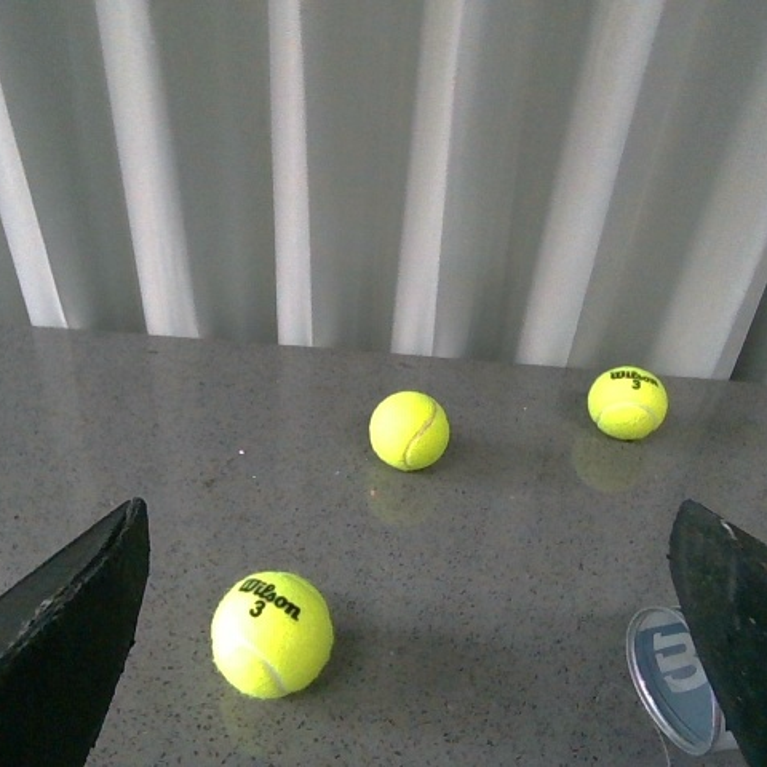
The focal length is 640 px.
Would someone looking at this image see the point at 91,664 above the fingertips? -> No.
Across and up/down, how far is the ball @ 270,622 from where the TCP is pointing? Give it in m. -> Left: 0.048m; down: 0.202m.
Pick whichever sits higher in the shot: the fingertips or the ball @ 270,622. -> The fingertips.
